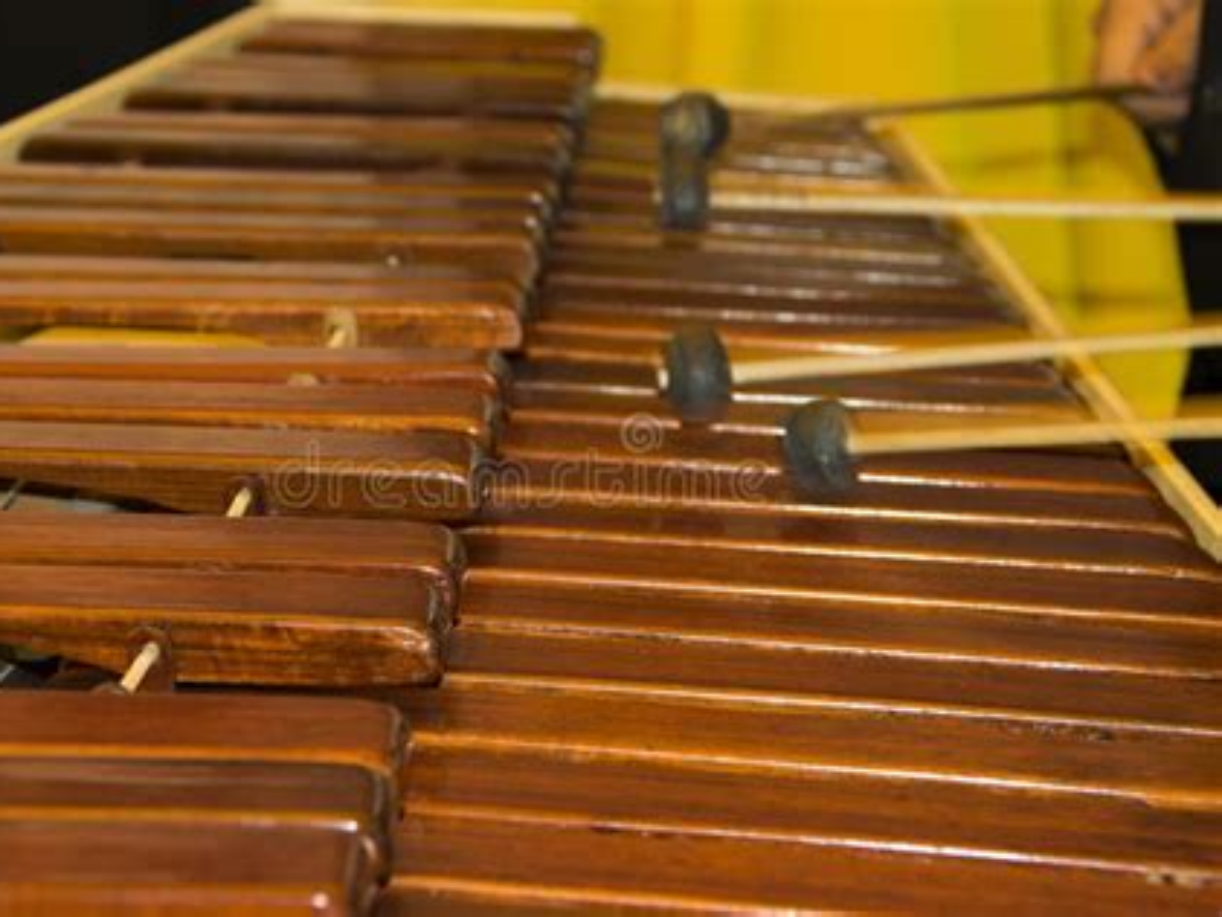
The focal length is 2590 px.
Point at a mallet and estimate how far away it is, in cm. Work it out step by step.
Pixel: (968, 103)
Edge pixels: (782, 120), (1153, 88)
Span in pixels = √((1153 − 782)² + (120 − 88)²) = 372 px
Physical span ≈ 19.0 cm
Depth = focal length × physical span / span in pixels = 2590 × 19.0 / 372 = 132.3 cm
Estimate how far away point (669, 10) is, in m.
1.627
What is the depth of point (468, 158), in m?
1.156
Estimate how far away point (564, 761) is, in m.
0.801
